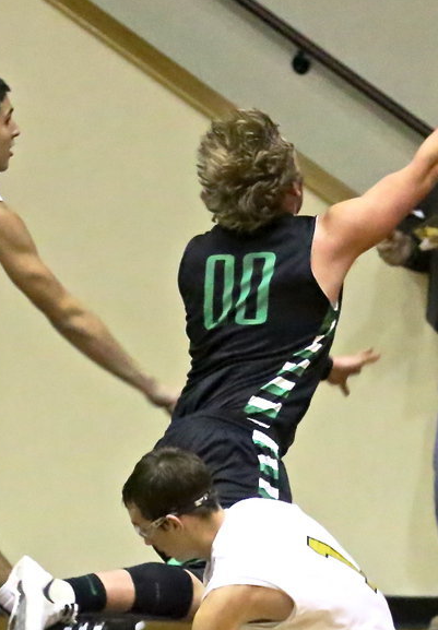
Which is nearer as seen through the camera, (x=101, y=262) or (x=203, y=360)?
(x=203, y=360)

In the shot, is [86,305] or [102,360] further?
[86,305]

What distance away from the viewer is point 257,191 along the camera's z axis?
33.9 ft

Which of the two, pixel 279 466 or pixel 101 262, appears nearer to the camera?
pixel 279 466

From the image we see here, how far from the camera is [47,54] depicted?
1803 centimetres

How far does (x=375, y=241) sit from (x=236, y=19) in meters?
8.73

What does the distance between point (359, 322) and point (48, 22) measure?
6.28 ft

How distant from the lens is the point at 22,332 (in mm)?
18254

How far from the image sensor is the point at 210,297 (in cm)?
1052

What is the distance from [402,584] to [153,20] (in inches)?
130

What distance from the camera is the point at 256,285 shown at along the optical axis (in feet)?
34.1

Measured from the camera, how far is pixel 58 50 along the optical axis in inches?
709

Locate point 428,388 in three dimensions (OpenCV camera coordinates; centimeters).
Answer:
(86, 30, 1739)

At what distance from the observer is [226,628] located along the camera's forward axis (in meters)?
8.83

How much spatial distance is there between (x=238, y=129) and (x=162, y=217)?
299 inches

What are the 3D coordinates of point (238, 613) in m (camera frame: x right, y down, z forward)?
(0.04, 0.62, 8.83)

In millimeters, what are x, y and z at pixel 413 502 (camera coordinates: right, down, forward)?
(804, 777, 17480)

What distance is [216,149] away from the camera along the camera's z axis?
34.0ft

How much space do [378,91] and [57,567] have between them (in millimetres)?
2475

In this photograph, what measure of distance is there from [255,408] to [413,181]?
2.24 feet

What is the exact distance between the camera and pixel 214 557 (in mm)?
9071
